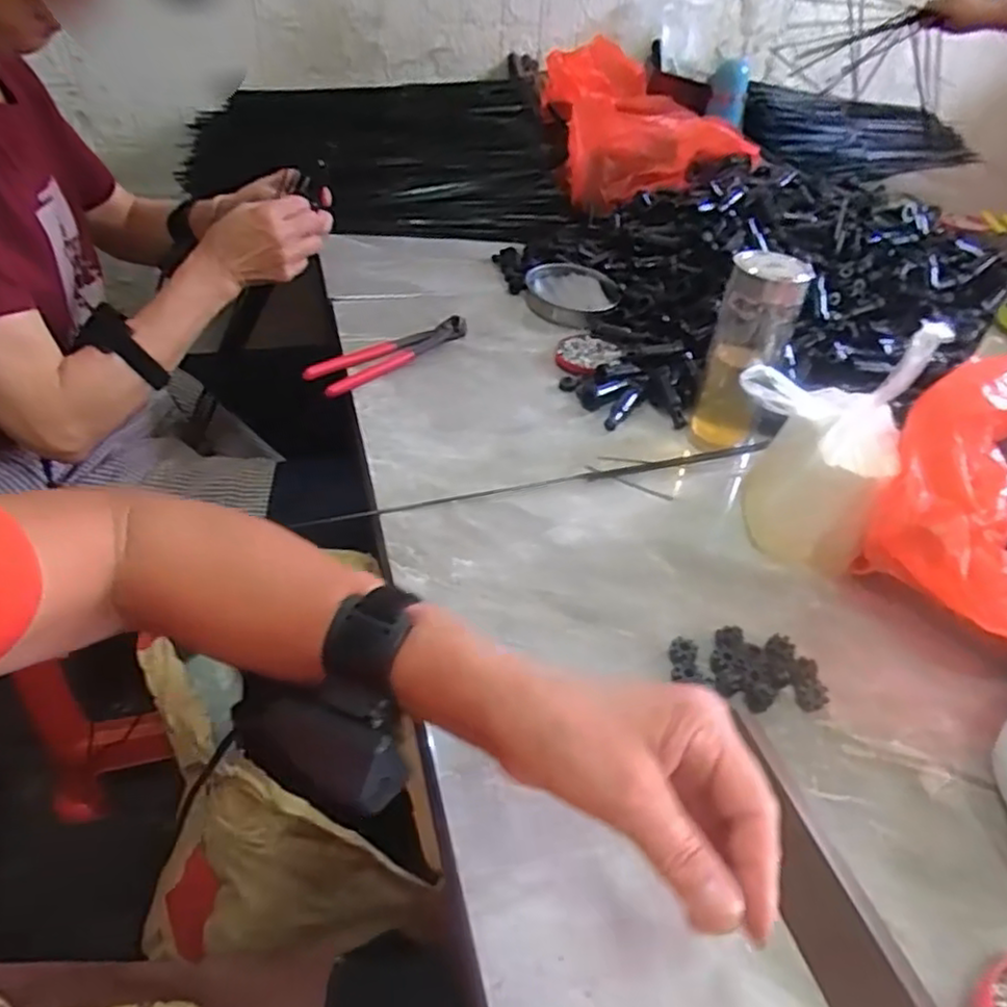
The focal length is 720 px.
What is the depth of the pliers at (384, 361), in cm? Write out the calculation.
Opposite edges: (305, 380), (466, 324)
Physical span parallel to the image plane ≈ 18.5 cm
Span in pixels = √((466 − 305)² + (380 − 324)²) = 170 px
Distance from the camera = focal length × physical span / span in pixels = 720 × 18.5 / 170 = 78.4 cm
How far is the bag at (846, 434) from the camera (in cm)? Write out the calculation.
Opposite edges: (937, 323), (829, 577)
Physical span parallel to the image plane ≈ 21.3 cm
Span in pixels = √((937 − 829)² + (577 − 323)²) = 276 px
Distance from the camera = focal length × physical span / span in pixels = 720 × 21.3 / 276 = 55.6 cm
